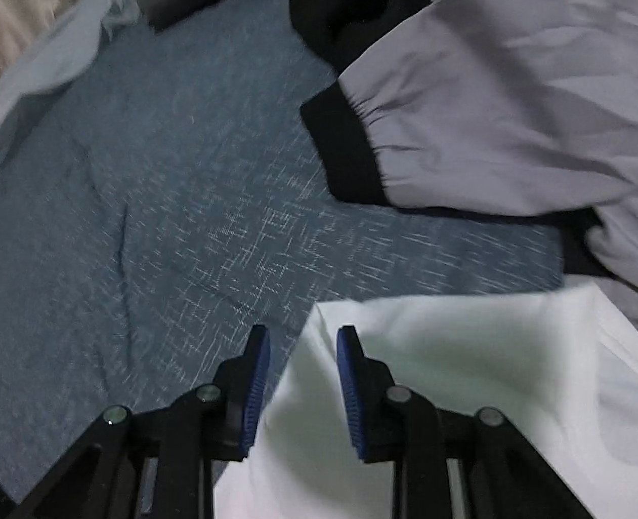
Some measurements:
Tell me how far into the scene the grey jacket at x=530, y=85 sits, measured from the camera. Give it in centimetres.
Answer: 11 cm.
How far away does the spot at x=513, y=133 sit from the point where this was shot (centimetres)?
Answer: 13 cm.
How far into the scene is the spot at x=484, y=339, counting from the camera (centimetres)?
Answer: 14 cm.
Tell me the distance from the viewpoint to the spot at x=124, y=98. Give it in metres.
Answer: 0.35 m.
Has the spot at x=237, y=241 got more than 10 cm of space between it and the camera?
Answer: Yes.
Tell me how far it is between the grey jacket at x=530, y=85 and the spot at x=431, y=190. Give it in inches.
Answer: 3 in.
